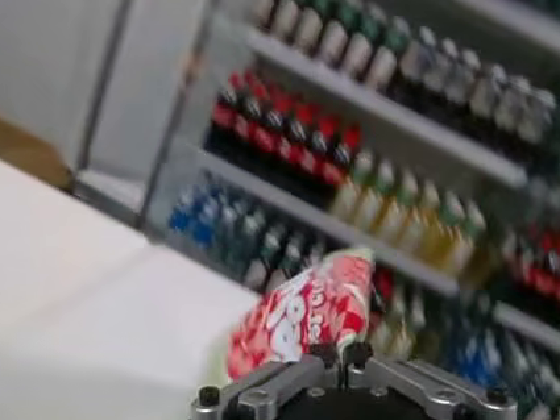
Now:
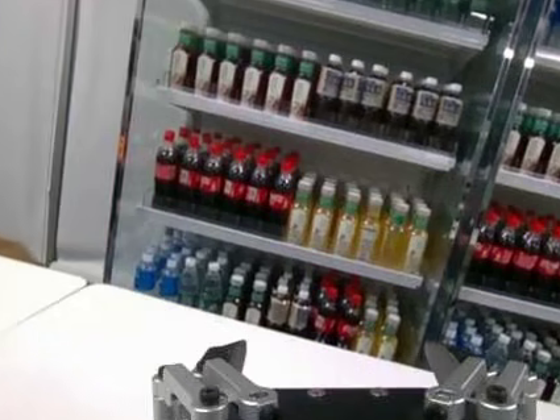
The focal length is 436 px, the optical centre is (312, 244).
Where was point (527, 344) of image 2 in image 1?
[542, 371]
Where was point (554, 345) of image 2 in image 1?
out of view
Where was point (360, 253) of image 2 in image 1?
[402, 245]
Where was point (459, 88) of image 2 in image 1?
[551, 98]
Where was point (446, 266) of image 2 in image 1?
[485, 278]
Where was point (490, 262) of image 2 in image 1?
[534, 287]
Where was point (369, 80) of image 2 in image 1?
[458, 67]
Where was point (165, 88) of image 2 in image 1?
[240, 24]
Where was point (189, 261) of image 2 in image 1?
[226, 211]
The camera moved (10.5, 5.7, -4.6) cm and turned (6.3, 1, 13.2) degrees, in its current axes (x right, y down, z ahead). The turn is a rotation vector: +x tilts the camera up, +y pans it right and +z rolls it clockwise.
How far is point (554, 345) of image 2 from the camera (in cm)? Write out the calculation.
Match in image 1: out of view, so can't triangulate
Estimated depth ~ 143.3 cm
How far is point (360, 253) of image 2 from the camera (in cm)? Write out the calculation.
Match in image 1: (402, 245)
Lens distortion: small
Corrected for the turn = (402, 245) rotated by (-6.3, -1, -13.2) degrees = (398, 273)
Disparity in x = 398 - 360 = 38 px
Pixels from centre = 398 - 312 = 86 px
Depth = (focal length * move right - pixels from centre * move ahead) / disparity = (436 * 10.5 - 86 * (-4.6)) / 38 = (4578 - (-395.6)) / 38 = 4973.6 / 38 = 130.9 cm
